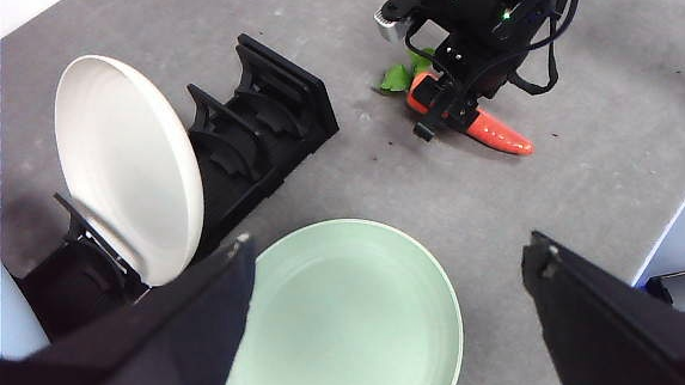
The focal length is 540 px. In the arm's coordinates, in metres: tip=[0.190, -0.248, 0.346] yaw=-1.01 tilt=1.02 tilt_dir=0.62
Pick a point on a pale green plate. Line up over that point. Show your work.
Pale green plate: pixel (352, 343)
Spot straight below the gripper: below the image
Gap right in the image ≈ -0.069 m
Gap up in the image ≈ 0.082 m
Image right, in the arm's axes = (cos(yaw), sin(yaw)) = (cos(-1.01), sin(-1.01)) = (0.532, -0.847)
Image up, in the arm's axes = (-sin(yaw), cos(yaw)) = (0.847, 0.532)
Move = gap right × image right + gap up × image up = -0.069 × (0.532, -0.847) + 0.082 × (0.847, 0.532) = (0.033, 0.102) m
Goal = tip + move = (0.190, -0.248) + (0.033, 0.102) = (0.223, -0.146) m
Length of the move = √(0.033² + 0.102²) = 0.107 m
Already lined up (within 0.02 m)? 0.107 ≥ 0.02, so no
